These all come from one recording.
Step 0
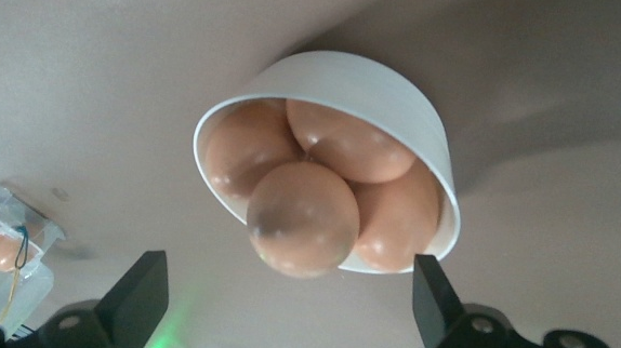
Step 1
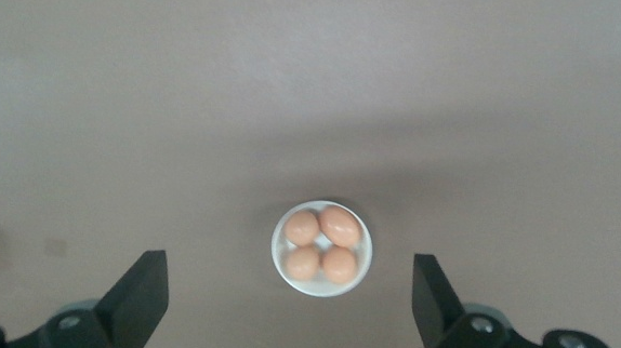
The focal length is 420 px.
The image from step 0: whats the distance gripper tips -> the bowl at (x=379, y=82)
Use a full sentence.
The distance from the fingertips to the bowl at (x=379, y=82) is 0.078 m.

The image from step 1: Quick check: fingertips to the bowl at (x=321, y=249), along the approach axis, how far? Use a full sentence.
Only counting the approach direction, the bowl at (x=321, y=249) is forward of the fingertip plane by 0.356 m.

